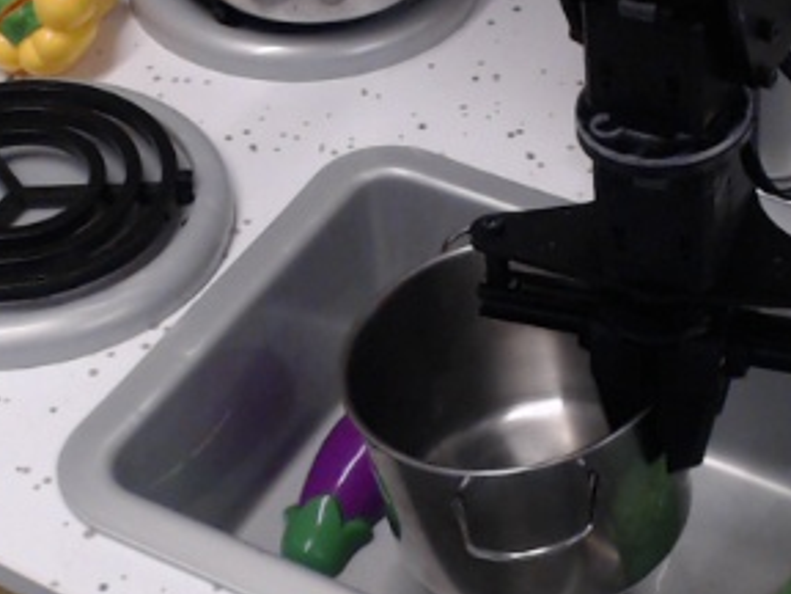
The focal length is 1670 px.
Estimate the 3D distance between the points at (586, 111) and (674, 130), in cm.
2.4
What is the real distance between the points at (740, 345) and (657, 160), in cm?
7.0
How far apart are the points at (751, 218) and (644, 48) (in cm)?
7.8
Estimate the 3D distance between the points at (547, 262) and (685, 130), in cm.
6.3
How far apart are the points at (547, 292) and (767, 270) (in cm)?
5.8
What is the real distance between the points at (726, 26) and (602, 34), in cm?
2.6
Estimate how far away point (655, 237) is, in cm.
39.2
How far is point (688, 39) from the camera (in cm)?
34.6
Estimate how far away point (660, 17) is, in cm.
34.5
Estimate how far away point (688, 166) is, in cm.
36.5
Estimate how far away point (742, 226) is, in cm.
41.4
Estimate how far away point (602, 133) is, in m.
0.374
